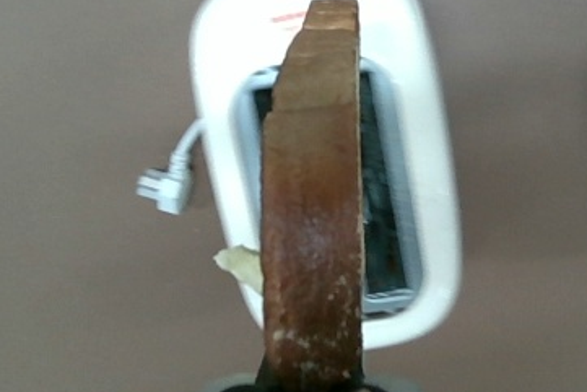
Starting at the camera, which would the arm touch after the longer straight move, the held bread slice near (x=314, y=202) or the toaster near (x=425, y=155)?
The toaster
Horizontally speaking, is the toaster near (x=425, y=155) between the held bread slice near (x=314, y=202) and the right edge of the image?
Yes
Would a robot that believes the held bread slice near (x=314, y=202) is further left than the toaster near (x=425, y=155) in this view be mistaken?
No
